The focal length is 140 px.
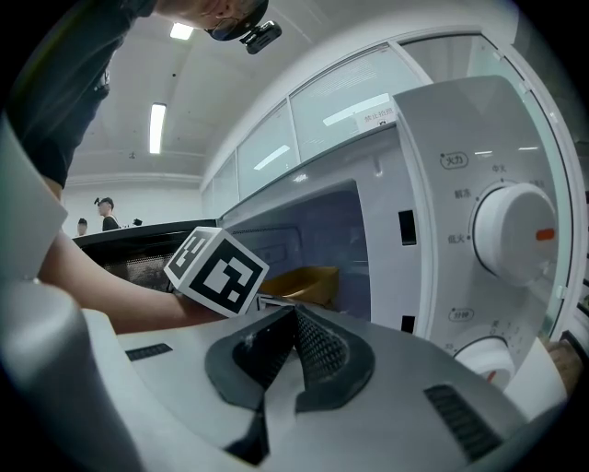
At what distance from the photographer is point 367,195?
95mm

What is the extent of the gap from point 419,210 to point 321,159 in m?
0.085

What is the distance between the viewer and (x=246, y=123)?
1512 mm

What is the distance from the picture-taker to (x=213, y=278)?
0.340 feet

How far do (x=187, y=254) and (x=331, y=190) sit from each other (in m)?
0.145

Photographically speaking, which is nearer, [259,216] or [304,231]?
[259,216]

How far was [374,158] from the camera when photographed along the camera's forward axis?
8.5cm

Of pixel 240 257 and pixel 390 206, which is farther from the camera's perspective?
pixel 240 257

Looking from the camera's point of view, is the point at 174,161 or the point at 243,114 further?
the point at 174,161

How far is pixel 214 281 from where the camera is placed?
104 millimetres

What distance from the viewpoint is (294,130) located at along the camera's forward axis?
3.427 ft

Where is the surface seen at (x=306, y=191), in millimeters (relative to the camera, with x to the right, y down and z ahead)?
(9, -44, 129)

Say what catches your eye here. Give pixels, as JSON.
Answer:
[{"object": "dial", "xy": [515, 230]}]

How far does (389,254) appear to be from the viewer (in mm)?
90

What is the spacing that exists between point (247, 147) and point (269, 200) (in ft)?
6.005

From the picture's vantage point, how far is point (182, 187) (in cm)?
272.8

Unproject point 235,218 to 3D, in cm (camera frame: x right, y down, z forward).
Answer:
(-10.8, -3.4, 23.5)

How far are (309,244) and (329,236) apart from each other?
0.074 metres
